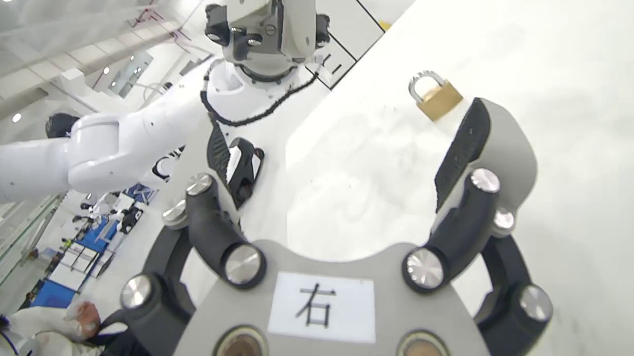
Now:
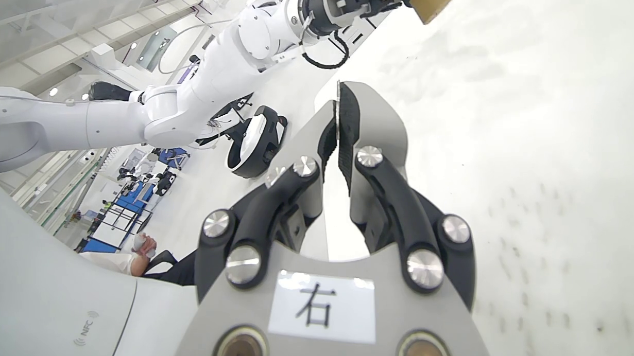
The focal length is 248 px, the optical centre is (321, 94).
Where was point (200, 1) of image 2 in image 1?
[180, 27]
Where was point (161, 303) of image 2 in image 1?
out of view
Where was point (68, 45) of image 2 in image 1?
[36, 68]
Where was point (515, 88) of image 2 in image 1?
hidden
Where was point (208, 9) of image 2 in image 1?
[188, 35]
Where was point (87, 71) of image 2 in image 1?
[54, 97]
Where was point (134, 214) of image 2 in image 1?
[95, 254]
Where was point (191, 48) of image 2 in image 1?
[167, 74]
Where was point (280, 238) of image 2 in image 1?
on the gripper
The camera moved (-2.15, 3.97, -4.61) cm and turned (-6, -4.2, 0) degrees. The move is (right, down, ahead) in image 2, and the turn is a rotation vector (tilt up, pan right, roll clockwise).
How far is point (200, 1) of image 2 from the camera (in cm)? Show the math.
Same point in image 1: (180, 27)
Lens distortion: small
Without the rotation = (180, 27) rotated by (6, 4.2, 0) degrees = (199, 1)
Disparity in x = 199 − 200 = -1 px, too small to triangulate
Depth by eye ≈ 579.8 cm
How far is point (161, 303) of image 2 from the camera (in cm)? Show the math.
Same point in image 1: out of view, so can't triangulate
Depth by eye ≈ 31.3 cm
